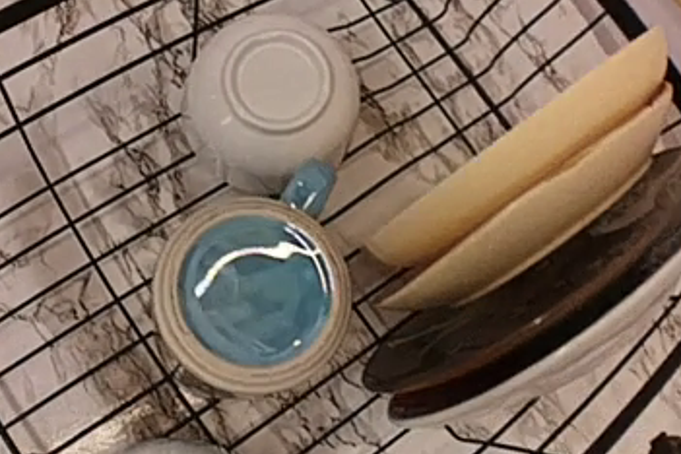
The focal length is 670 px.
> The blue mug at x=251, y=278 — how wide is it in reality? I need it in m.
around 0.080m
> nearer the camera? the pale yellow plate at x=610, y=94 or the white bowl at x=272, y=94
the pale yellow plate
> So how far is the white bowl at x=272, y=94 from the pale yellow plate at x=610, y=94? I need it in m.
around 0.182m
